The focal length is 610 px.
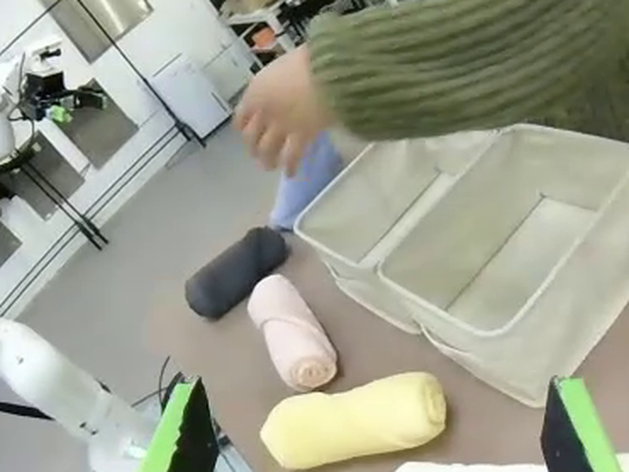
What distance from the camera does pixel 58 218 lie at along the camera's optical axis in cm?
422.5

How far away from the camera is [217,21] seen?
4.598m

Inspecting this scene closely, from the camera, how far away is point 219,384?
99.2cm

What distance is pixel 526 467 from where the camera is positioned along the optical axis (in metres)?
0.537

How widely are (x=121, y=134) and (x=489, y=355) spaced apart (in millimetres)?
4189

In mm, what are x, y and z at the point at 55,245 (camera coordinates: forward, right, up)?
(4243, -1900, -72)

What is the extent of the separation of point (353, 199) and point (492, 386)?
0.392m

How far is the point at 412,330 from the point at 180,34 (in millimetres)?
4169

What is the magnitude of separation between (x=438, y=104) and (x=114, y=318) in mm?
3179

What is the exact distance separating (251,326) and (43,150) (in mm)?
3617

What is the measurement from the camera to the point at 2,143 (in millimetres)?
1129

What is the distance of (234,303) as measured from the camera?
111.9cm

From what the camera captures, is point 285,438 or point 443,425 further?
point 285,438

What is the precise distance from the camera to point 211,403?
0.972 meters

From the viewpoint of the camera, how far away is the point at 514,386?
0.631 metres

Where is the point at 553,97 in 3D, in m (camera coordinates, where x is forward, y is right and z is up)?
(0.463, 0.192, 0.112)

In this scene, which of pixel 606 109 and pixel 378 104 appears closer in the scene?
pixel 378 104

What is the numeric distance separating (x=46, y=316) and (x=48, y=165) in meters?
1.062

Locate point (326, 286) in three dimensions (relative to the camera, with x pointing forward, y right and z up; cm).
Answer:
(101.2, 1.9, -8.2)

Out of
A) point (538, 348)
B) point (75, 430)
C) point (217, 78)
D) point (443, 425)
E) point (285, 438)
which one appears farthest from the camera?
point (217, 78)

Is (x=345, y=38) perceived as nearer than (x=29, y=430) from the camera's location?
Yes

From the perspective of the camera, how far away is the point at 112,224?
4.343 metres

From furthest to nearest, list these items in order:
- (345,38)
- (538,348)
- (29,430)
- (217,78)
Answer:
(217,78) → (29,430) → (538,348) → (345,38)
